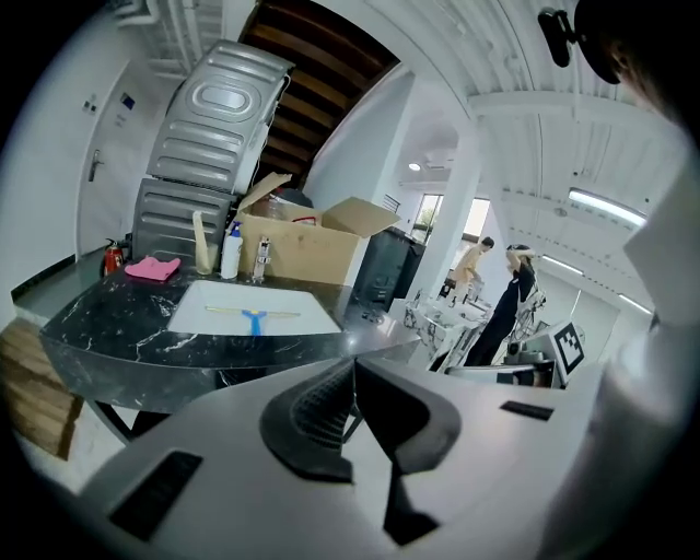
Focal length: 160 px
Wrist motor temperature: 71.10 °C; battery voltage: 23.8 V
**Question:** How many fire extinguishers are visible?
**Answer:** One

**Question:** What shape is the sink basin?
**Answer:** Roughly rectangular

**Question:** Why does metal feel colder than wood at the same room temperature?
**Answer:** Metal conducts heat away from your skin faster than wood does.

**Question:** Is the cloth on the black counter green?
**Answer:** No, it's pink.

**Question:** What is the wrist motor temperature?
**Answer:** 71.10 °C

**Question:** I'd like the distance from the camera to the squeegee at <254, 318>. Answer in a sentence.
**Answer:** As far as I can tell, the squeegee at <254, 318> is 0.40 m from the camera.

